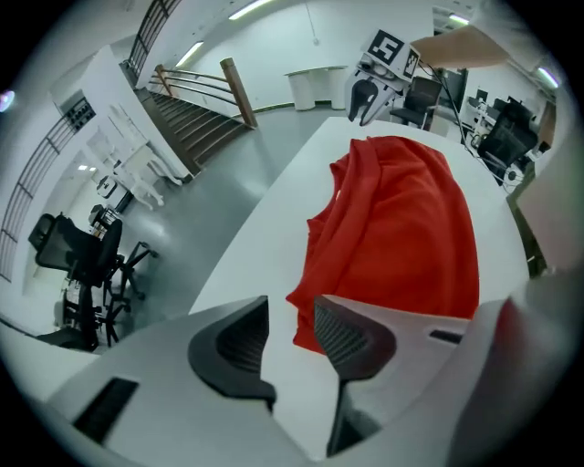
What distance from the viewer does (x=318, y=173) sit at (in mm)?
268

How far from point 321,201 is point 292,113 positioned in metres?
2.993

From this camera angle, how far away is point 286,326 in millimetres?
144

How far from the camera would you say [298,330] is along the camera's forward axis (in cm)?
12.4

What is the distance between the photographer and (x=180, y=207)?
131.8cm

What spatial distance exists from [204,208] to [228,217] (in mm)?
363

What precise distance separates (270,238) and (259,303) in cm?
12.5

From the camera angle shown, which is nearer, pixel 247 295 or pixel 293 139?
pixel 247 295

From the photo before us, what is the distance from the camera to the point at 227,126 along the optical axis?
1.974m

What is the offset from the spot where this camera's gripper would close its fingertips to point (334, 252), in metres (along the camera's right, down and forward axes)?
(0.039, -0.032, 0.032)

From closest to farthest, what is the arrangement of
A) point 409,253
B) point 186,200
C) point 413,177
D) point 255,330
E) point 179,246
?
point 255,330 < point 409,253 < point 413,177 < point 179,246 < point 186,200

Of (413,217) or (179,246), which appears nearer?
(413,217)

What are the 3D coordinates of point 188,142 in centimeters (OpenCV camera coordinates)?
(-161.7, -142.3, 166.0)

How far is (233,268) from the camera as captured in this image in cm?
19.8

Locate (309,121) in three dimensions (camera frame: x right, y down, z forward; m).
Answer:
(0.298, -1.714, 1.789)

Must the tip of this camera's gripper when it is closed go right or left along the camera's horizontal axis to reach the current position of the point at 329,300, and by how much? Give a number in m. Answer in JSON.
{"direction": "right", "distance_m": 0.022}

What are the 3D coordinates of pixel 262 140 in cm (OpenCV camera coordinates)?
(-39.2, -127.5, 169.7)

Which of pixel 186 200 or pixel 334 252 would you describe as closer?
pixel 334 252

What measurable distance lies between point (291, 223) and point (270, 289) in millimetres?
104

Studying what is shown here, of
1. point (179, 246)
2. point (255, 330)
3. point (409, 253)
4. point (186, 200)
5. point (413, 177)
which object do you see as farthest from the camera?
point (186, 200)

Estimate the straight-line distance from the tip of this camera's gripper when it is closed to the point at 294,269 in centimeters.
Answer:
6.9

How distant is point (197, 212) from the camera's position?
1185 millimetres

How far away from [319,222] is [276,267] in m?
0.086

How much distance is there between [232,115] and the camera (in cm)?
218.4

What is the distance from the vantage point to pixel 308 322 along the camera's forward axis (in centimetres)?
12.4

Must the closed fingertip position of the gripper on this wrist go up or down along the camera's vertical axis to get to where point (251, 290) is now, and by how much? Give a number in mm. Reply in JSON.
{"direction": "down", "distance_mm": 26}

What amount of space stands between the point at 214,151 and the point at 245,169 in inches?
39.27
